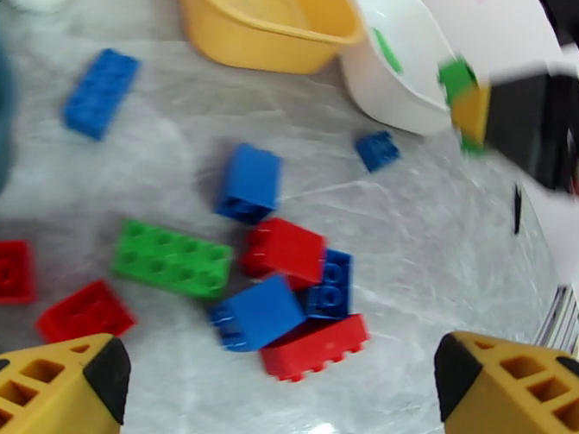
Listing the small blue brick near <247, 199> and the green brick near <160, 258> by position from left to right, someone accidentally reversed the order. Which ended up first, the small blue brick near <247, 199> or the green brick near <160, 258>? the small blue brick
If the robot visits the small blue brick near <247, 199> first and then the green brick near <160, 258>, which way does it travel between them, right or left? left
